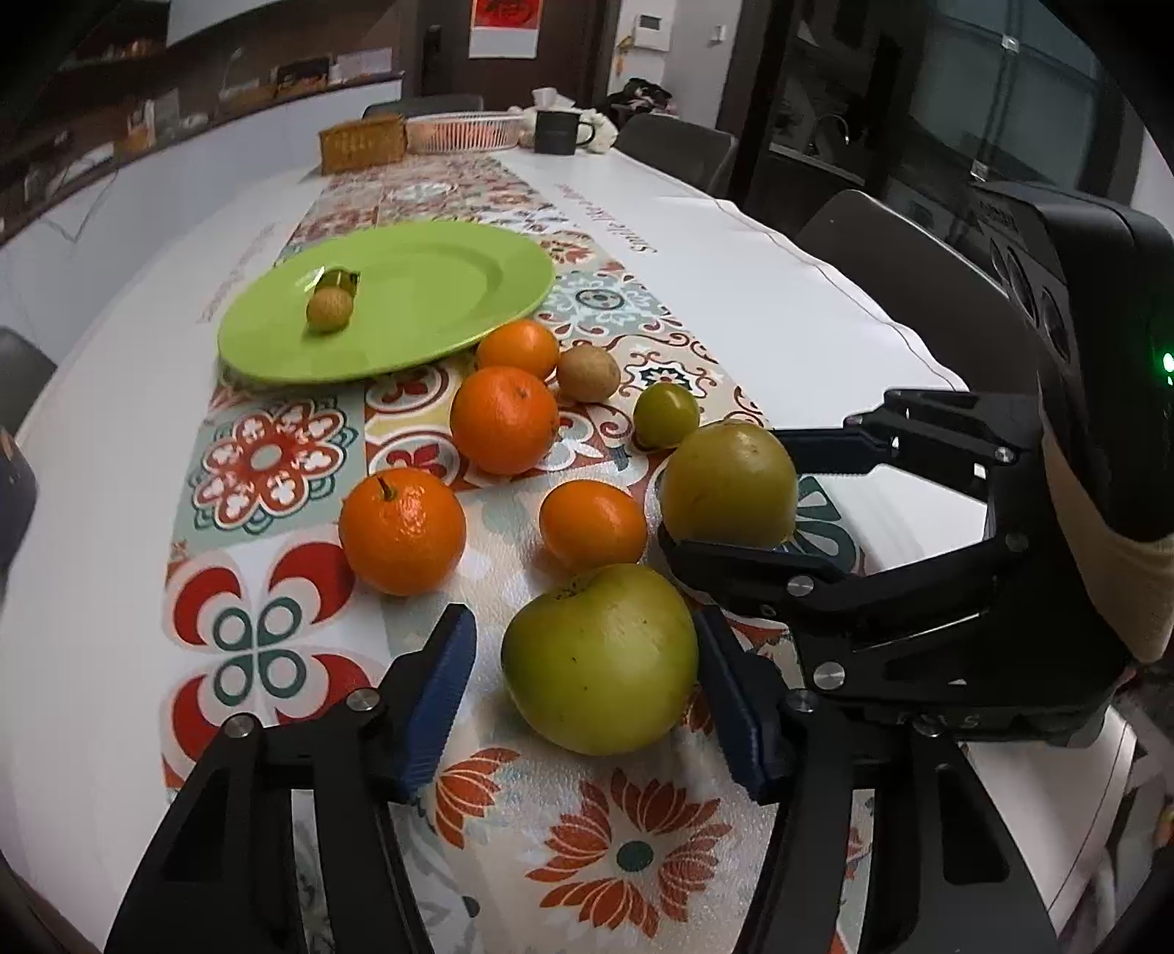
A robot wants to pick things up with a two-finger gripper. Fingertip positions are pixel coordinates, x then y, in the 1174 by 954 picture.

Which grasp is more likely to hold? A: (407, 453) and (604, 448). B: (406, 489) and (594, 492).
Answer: A

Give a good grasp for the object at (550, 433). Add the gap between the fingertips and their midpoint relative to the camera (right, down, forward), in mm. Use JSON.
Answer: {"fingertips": [[427, 448], [585, 445]], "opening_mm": 62, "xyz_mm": [-29, -21, 172]}

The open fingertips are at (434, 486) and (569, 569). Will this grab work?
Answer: No

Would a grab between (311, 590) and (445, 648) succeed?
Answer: No

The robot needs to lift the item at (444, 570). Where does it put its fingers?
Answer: [[327, 586], [497, 521]]

